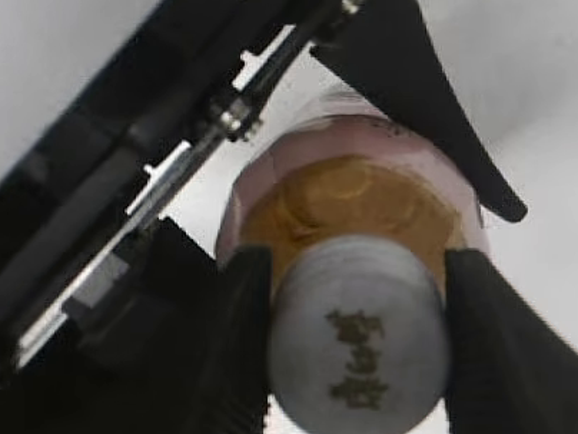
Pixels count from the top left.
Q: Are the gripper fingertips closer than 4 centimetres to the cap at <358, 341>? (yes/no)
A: yes
